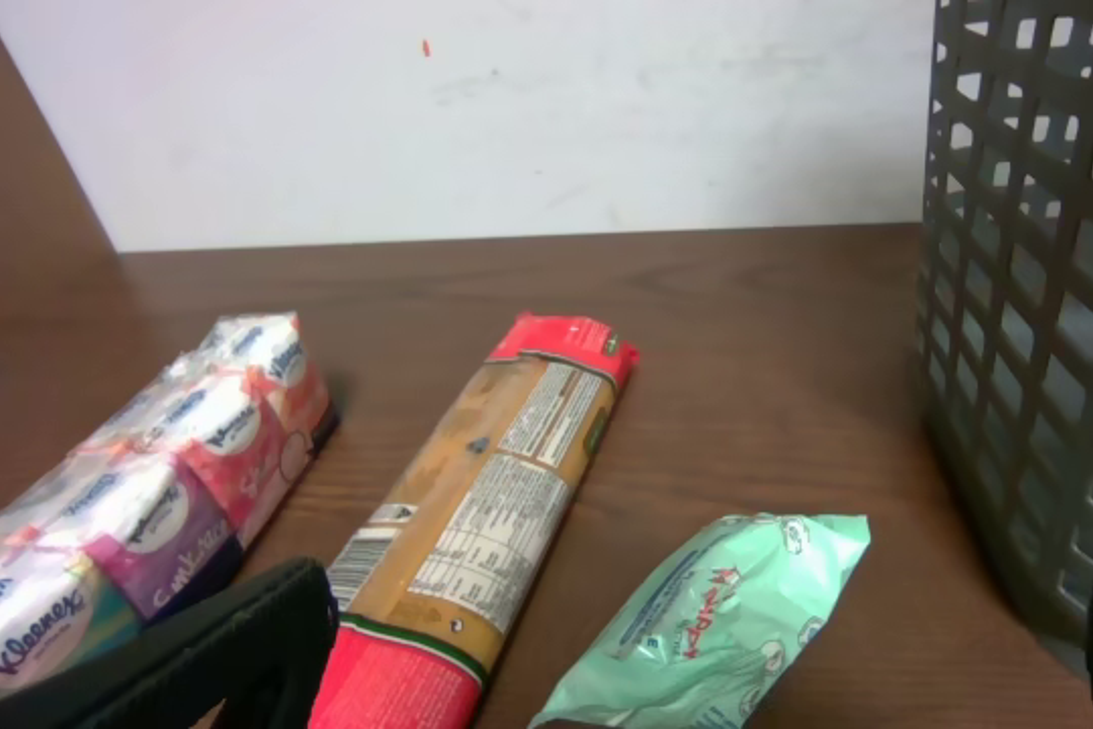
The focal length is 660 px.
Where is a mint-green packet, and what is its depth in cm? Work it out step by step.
Pixel: (727, 610)
Endpoints: (648, 580), (771, 684)
Apparent size = sqrt((771 - 648)^2 + (684 - 580)^2) = 161 px
Real size ≈ 5.5 cm
Depth = focal length * real size / apparent size = 660 * 5.5 / 161 = 22.5 cm
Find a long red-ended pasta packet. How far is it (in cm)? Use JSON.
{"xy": [434, 568], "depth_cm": 26.7}
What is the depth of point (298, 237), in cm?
63.0
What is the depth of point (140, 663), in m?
0.063
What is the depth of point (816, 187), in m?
0.585
